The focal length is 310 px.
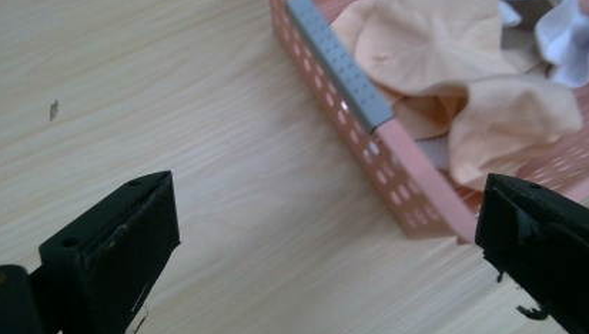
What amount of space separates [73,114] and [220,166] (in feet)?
0.38

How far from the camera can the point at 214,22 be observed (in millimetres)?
250

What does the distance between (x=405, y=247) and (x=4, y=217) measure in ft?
0.84

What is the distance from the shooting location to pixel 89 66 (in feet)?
0.77

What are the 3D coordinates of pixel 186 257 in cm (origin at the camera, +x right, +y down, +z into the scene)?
(-6.7, 5.6, 19.2)

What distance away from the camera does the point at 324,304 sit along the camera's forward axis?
0.18m

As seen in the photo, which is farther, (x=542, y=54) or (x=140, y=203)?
(x=542, y=54)

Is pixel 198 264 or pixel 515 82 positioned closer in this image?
pixel 515 82

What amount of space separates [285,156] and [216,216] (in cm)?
6.1

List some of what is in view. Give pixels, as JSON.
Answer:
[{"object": "peach cloth", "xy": [454, 74]}]

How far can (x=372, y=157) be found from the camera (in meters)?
0.18

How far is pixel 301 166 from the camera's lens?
21.2 cm

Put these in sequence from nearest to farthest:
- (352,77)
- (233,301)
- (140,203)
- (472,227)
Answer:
1. (140,203)
2. (472,227)
3. (352,77)
4. (233,301)

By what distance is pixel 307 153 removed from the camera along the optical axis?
8.47 inches

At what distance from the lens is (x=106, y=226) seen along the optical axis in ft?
0.21

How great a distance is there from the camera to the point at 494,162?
0.20 metres

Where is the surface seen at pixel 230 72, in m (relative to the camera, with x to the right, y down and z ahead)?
(-0.049, -0.072, 0.235)

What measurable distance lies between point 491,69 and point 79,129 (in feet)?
0.93
